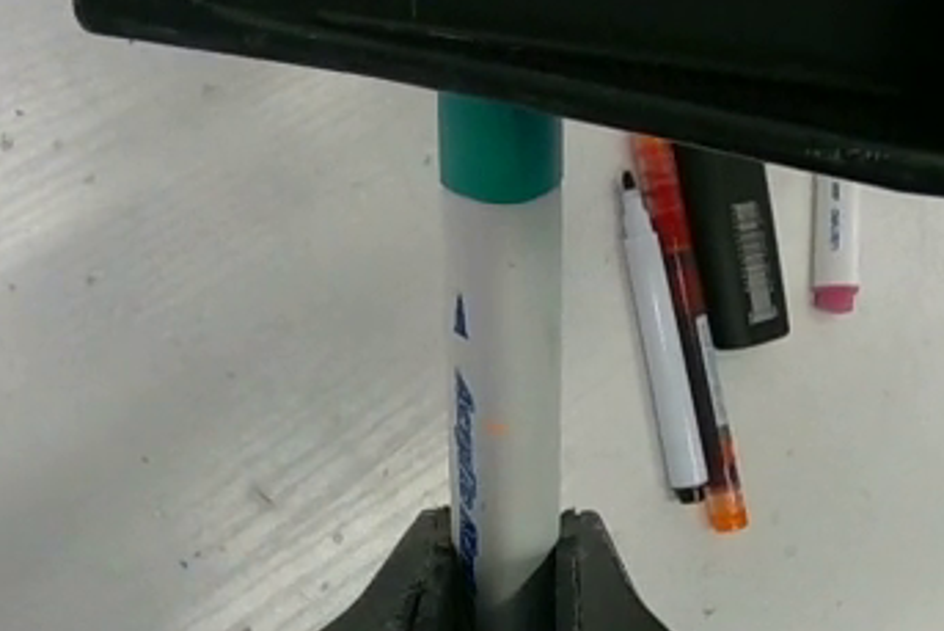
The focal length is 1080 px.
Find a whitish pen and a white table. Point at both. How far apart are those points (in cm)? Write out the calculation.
Whitish pen: pixel (505, 406), depth ≈ 11.5 cm
White table: pixel (20, 227), depth ≈ 21.2 cm
Offset in the image plane ≈ 10.8 cm
Depth offset = 21.2 - 11.5 = 9.7 cm
Total distance = √(offset in the image plane² + depth offset²) = √(10.8² + 9.7²) = 14.5 cm
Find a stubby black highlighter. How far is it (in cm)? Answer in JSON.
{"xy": [738, 246], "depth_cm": 28.8}
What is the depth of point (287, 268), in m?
0.239
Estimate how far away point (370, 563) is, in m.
0.245
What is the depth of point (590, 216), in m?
0.280
